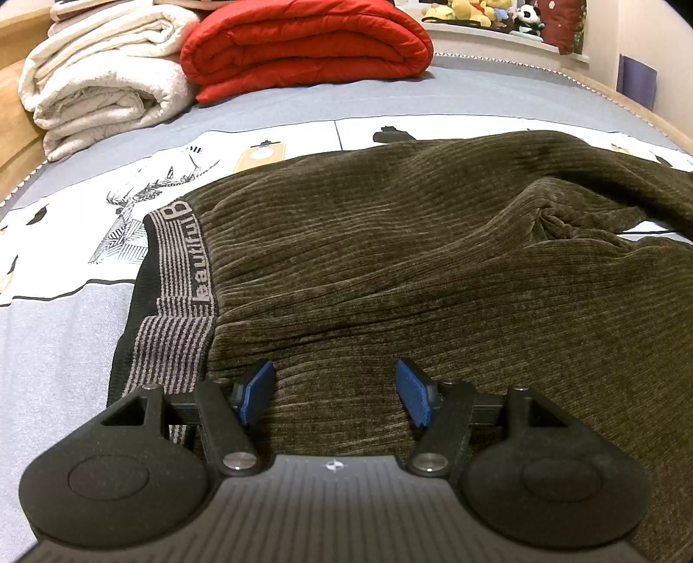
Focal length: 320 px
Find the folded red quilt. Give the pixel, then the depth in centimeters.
column 303, row 48, 56 cm
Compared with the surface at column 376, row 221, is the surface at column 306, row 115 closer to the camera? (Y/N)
N.
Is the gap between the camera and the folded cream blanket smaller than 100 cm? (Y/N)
Y.
